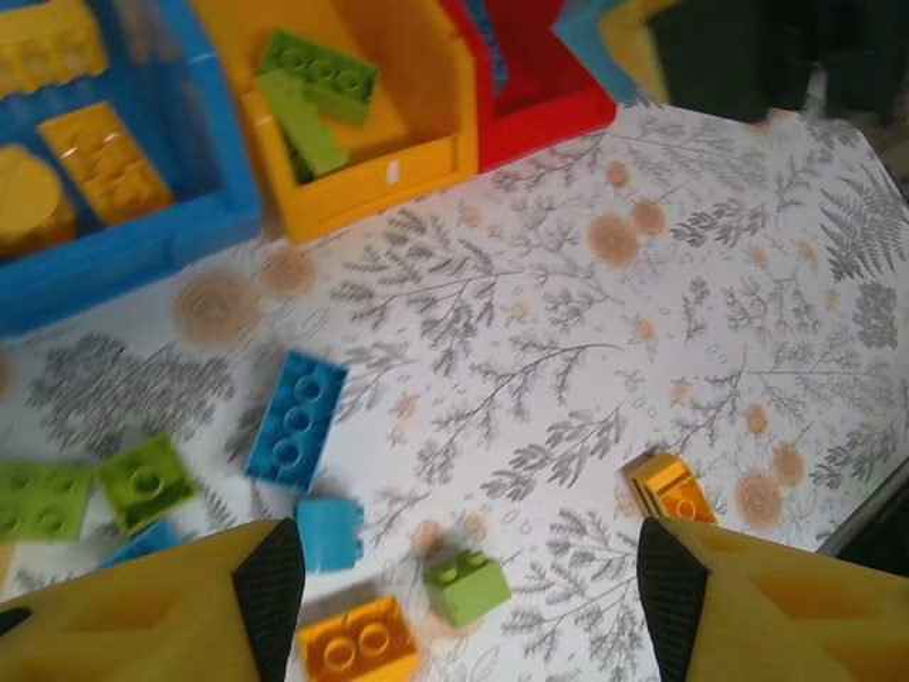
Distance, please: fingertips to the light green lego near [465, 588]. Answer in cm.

around 18.5 cm

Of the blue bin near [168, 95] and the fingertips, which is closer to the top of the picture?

the blue bin near [168, 95]

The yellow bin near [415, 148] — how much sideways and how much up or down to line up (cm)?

2.6 cm to the left and 3.6 cm up

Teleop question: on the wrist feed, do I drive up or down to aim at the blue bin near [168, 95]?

up

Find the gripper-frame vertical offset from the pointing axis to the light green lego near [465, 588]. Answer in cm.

14.6 cm down

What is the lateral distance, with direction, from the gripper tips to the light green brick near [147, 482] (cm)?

13.7 cm to the left

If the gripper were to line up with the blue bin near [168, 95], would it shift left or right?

left

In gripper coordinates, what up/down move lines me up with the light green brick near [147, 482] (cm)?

8.7 cm down

